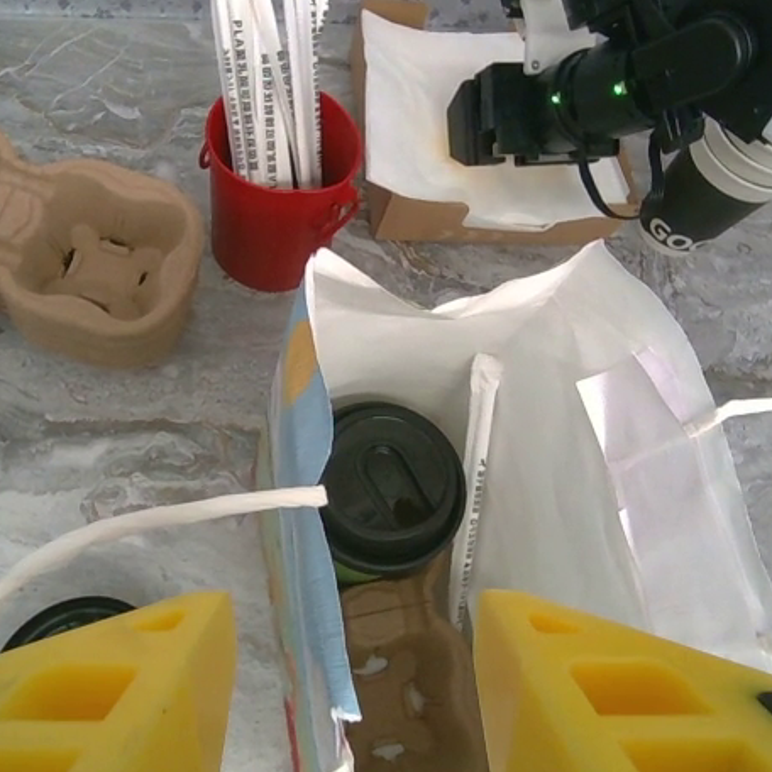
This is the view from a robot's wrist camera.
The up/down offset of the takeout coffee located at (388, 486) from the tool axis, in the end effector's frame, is 117 mm down.
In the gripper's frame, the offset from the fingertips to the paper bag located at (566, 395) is 85 mm right, 49 mm down and 169 mm forward.
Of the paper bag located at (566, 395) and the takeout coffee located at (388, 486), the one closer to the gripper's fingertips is the paper bag.
